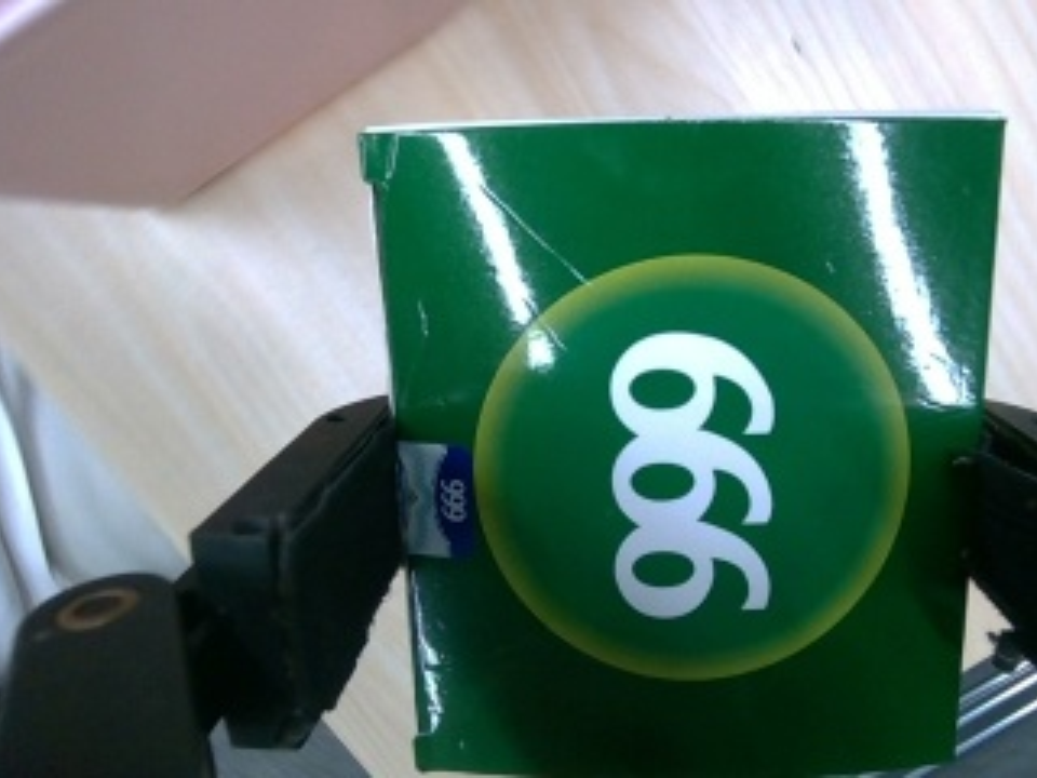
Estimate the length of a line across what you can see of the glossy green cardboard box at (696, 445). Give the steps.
Actual size ~ 6.4 cm
Endpoints: (403, 445), (973, 445)
Apparent size = 973 - 403 = 570 px
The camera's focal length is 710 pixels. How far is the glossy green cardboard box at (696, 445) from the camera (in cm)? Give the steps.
Depth = focal length * actual size / apparent size = 710 * 6.4 / 570 = 8.0 cm
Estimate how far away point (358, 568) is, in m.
0.074
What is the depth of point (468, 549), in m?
0.080
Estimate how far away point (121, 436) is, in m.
0.261
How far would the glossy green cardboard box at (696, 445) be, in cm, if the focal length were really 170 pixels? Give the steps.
Depth = focal length * actual size / apparent size = 170 * 6.4 / 570 = 1.9 cm
